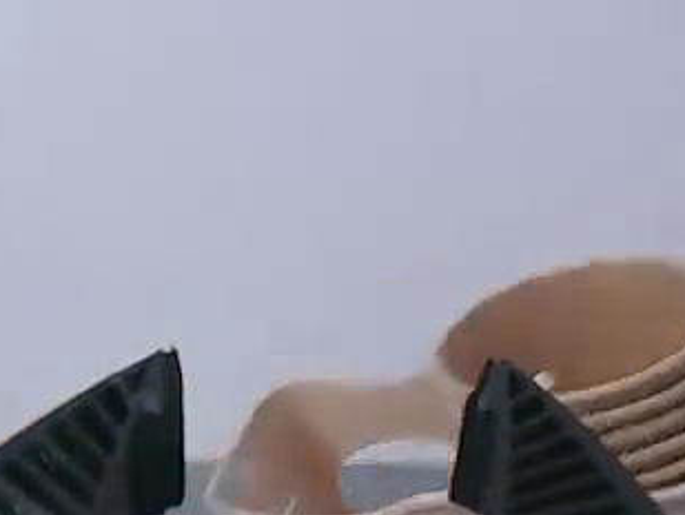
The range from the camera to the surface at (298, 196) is 0.558 m.
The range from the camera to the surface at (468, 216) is 0.514 m.
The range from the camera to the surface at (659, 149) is 0.458 m.
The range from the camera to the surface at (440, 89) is 0.492 m.
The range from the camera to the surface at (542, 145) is 0.481 m.
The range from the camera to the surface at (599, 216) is 0.485 m.
